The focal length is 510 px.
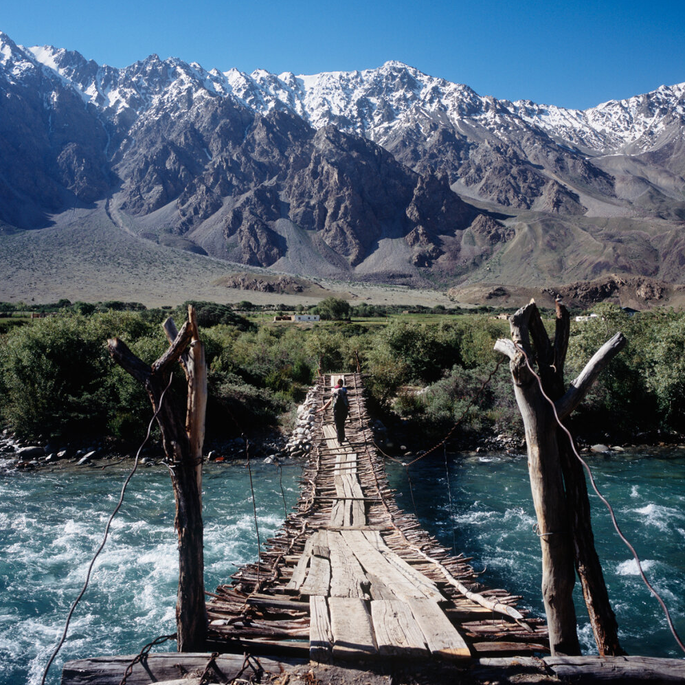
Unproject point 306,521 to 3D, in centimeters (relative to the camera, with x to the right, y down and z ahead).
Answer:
(-61, 299, 858)

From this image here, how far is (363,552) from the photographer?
286 inches

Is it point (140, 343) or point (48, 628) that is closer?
point (48, 628)

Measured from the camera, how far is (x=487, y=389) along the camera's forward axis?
75.5 feet

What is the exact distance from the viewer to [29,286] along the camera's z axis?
76859 mm

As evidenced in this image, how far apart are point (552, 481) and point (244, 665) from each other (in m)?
3.06

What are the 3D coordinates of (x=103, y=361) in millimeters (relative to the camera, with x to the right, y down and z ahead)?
(-9852, 800, 21154)

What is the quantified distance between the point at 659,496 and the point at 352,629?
12.7 meters

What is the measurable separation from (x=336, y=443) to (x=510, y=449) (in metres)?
7.97

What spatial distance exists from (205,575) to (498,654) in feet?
21.4

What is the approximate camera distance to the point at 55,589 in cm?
951

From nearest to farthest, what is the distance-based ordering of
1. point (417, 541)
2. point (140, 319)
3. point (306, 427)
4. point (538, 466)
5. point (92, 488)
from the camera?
point (538, 466), point (417, 541), point (92, 488), point (306, 427), point (140, 319)

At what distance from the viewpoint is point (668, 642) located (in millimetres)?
8062

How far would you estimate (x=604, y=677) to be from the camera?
166 inches

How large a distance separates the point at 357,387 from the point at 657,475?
10.3 m

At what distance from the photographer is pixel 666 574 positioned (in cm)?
1001

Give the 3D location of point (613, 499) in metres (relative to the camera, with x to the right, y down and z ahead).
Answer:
(7.25, 4.20, 13.77)

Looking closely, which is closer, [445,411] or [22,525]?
[22,525]

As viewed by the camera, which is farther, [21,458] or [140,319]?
[140,319]

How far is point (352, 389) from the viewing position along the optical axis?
19855mm

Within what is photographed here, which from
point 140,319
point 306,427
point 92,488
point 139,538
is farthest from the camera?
point 140,319

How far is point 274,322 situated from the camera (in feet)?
157

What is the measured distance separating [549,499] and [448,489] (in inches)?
421
